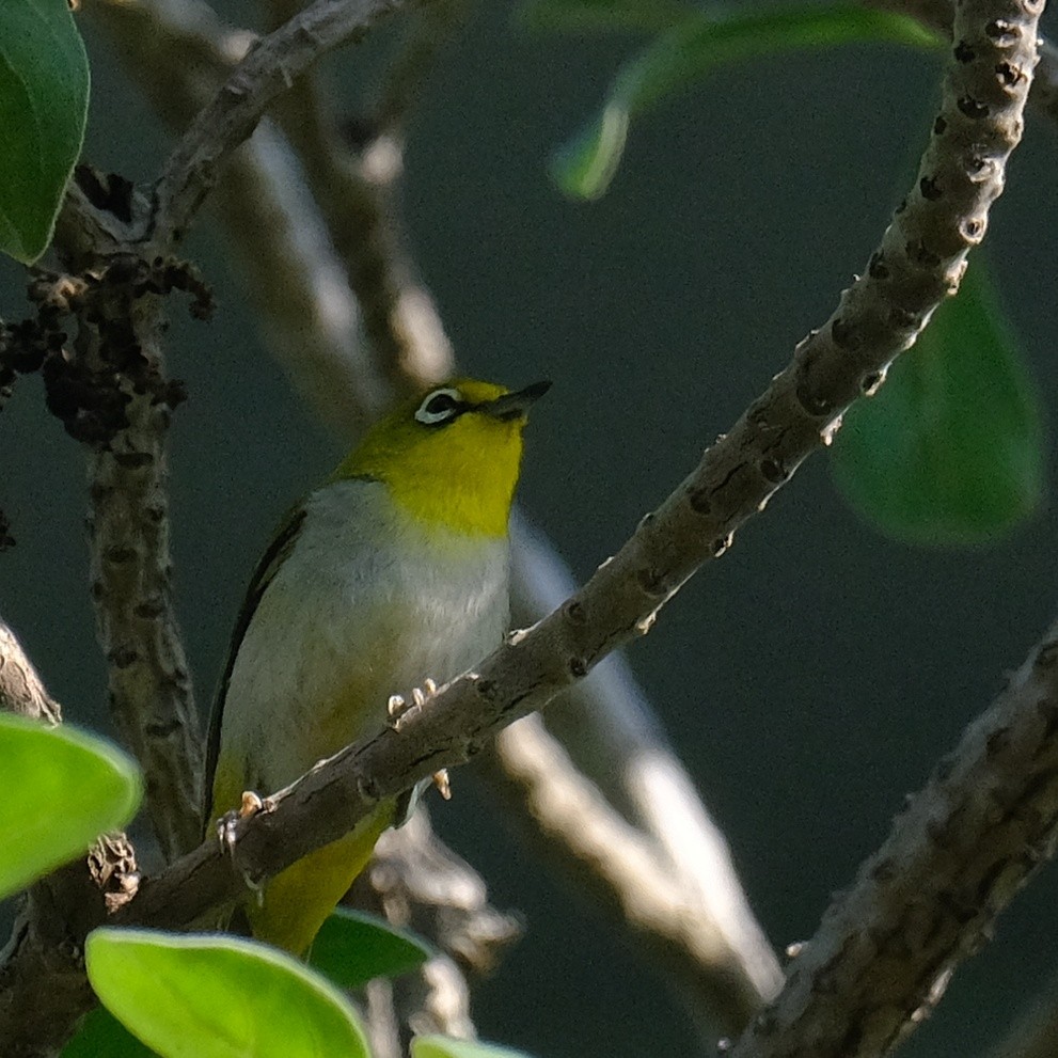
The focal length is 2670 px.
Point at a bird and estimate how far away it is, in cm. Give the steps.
Location: (364, 618)
Edges: (253, 934), (475, 383)
Size in the image = √((475 − 253)² + (934 − 383)²) = 594 px
Real size ≈ 9.3 cm
Distance = focal length × real size / size in the image = 2670 × 9.3 / 594 = 41.8 cm
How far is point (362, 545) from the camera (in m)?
0.420
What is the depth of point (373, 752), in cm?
30.7
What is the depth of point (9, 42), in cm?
28.6
